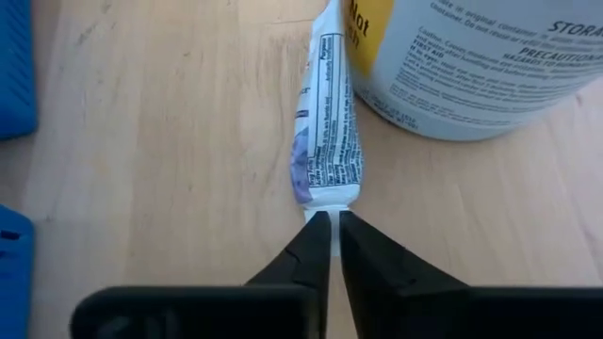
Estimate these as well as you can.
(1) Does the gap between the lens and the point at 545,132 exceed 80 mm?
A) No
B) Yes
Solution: B
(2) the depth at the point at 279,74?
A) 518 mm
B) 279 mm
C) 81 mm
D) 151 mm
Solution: D
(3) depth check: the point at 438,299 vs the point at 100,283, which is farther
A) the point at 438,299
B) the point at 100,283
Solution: B
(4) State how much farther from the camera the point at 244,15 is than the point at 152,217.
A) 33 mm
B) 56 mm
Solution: A
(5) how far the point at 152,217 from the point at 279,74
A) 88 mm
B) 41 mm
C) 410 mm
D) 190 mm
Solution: A
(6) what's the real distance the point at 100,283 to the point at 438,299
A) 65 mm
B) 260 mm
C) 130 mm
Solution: C
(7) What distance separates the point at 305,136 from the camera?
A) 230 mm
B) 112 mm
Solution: B
